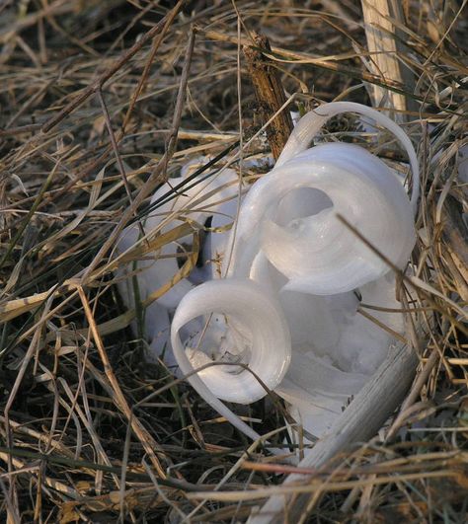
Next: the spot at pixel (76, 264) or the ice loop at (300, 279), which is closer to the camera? ice loop at (300, 279)
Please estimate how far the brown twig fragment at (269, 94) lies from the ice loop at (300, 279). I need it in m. 0.071
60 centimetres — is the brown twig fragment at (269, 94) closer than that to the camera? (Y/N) Y
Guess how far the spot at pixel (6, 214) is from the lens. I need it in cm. 44.9
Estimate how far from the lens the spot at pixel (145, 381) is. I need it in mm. 420
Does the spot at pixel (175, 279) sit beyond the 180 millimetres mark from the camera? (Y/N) Y
